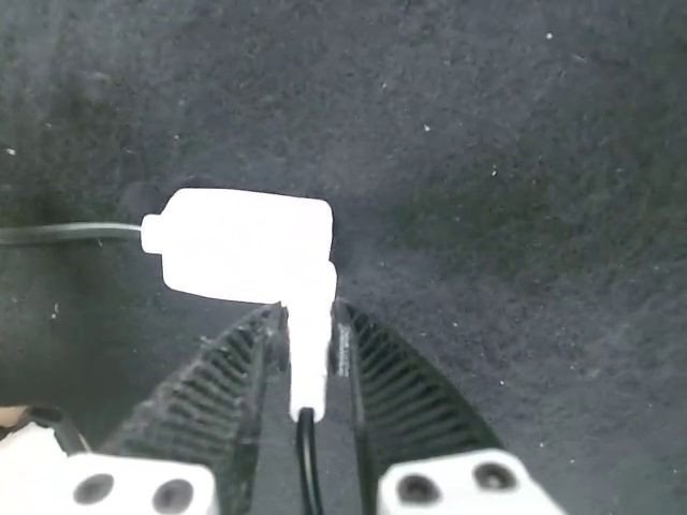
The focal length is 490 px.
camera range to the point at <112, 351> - 186 mm
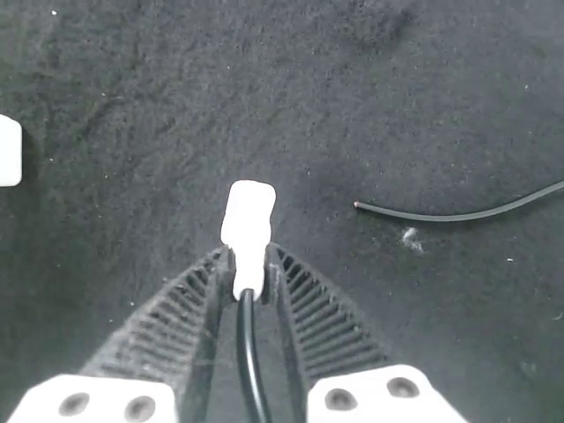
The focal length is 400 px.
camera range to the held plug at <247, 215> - 139 mm
